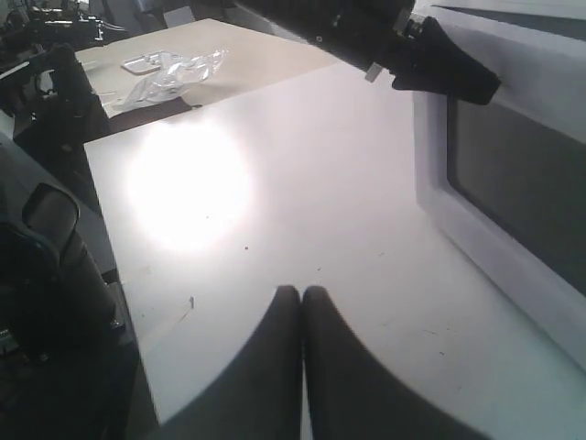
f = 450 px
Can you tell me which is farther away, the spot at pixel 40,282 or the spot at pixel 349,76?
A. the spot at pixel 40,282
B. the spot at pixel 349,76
B.
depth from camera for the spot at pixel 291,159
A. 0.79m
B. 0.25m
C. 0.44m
A.
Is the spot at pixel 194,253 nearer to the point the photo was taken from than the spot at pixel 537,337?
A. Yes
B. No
B.
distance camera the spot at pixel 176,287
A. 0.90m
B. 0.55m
B.
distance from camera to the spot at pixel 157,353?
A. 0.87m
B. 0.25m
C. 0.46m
C.
